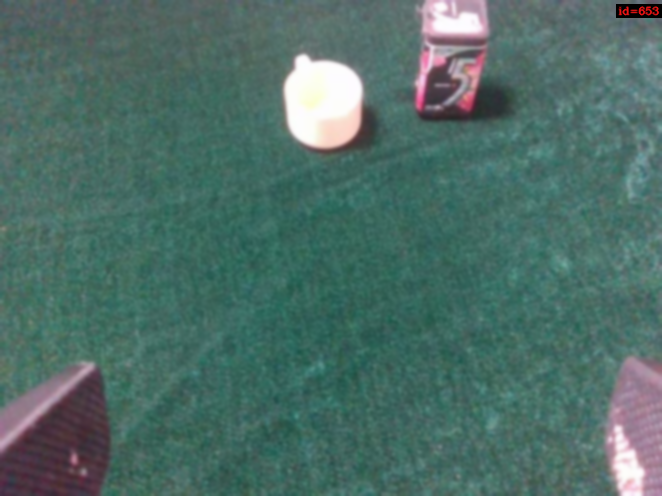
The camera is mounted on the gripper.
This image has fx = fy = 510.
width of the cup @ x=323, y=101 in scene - 2.5 inches.
